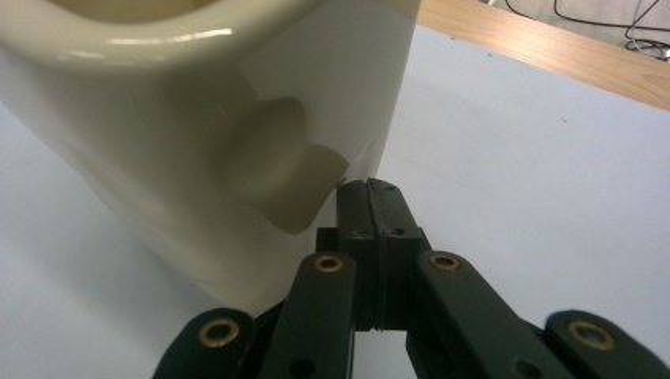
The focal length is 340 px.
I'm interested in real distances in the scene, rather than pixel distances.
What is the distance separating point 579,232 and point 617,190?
0.037 m

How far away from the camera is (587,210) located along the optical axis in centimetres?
15.7

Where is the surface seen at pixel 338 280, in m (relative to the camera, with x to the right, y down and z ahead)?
(0.001, 0.018, 0.066)

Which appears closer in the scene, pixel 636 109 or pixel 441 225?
pixel 441 225

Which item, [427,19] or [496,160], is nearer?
[496,160]

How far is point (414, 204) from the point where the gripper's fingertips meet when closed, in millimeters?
51

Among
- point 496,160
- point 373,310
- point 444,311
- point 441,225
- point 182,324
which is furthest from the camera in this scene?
point 496,160

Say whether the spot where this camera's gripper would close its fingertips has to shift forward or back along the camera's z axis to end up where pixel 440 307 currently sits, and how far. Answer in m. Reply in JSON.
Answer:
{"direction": "back", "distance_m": 0.053}

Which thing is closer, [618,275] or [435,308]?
[435,308]

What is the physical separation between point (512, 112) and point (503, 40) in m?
0.110

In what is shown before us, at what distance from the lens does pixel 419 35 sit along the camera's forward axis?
0.228 metres

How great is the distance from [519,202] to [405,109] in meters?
0.074

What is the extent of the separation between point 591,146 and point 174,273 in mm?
211

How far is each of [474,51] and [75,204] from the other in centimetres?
23.6

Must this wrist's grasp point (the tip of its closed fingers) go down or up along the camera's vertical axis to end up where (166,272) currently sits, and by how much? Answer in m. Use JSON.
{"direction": "down", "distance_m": 0.026}

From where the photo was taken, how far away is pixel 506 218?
15.3 centimetres

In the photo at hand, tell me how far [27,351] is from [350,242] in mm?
120

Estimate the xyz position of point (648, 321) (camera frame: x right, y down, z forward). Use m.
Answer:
(0.120, 0.051, 0.131)

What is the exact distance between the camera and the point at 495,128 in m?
0.184

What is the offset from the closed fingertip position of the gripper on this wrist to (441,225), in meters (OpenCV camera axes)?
(0.038, 0.009, 0.037)

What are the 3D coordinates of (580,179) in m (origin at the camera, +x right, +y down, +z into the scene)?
(0.121, -0.005, 0.167)

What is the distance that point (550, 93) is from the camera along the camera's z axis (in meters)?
0.202

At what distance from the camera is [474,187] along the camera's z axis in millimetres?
162

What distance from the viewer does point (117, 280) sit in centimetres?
12.9

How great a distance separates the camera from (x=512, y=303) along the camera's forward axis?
13.2 cm

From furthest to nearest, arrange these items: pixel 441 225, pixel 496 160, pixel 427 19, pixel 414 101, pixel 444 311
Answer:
pixel 427 19 > pixel 414 101 > pixel 496 160 > pixel 441 225 > pixel 444 311

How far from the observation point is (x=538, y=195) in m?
0.161
